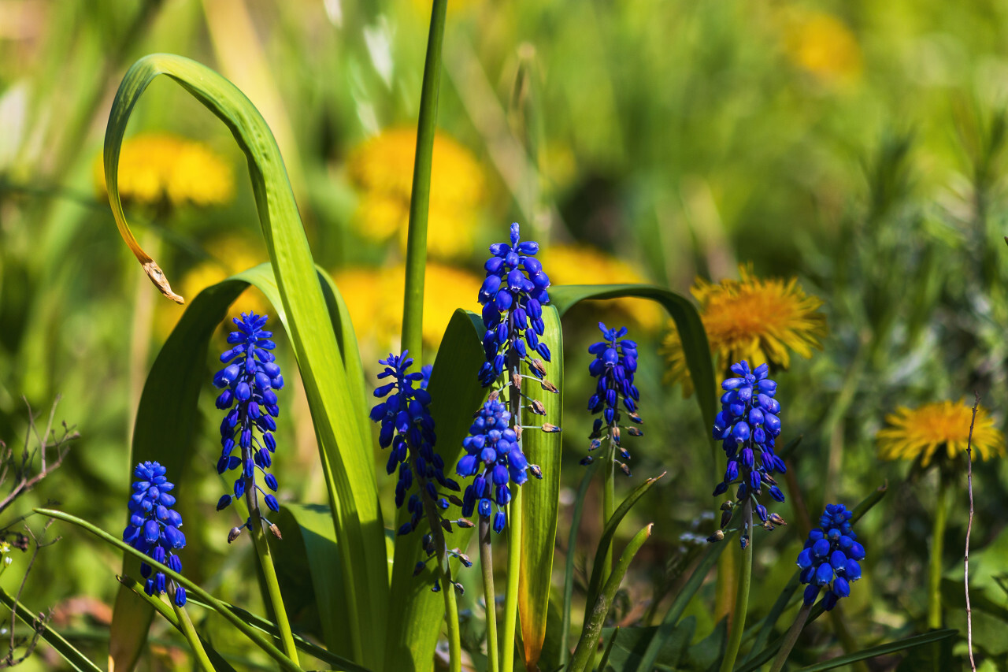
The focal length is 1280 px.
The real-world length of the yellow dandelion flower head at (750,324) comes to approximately 4.7 cm.
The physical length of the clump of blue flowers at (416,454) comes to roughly 5.8 cm.
